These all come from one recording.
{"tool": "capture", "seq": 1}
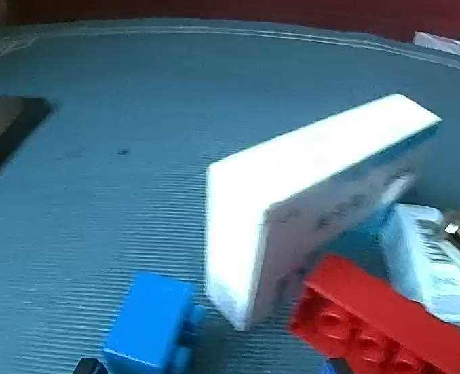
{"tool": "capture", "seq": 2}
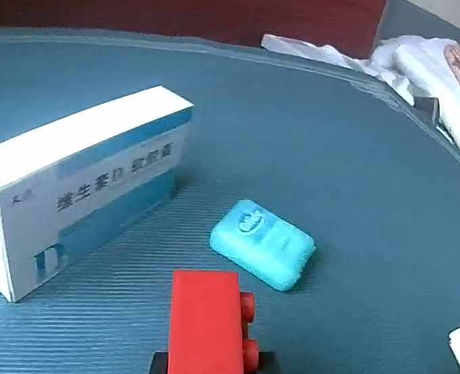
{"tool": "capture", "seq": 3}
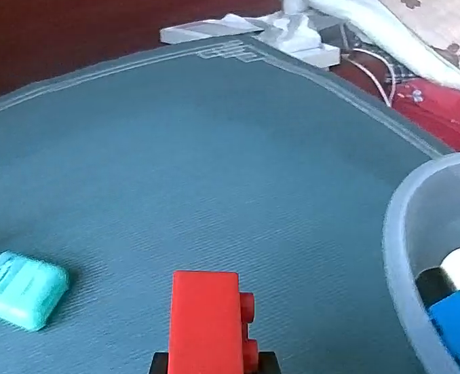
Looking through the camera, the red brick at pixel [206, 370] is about 9.4 cm away.
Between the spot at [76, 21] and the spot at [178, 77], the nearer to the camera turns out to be the spot at [178, 77].
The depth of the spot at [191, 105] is 39.9 cm.
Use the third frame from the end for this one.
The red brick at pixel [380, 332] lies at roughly 13.0 cm from the camera.
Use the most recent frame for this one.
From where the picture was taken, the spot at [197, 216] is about 26.4 cm away.
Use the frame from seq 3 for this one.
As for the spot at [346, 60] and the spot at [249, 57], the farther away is the spot at [346, 60].
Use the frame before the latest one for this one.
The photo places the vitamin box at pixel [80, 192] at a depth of 16.1 cm.
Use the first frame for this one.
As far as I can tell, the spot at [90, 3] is 98.6 cm from the camera.
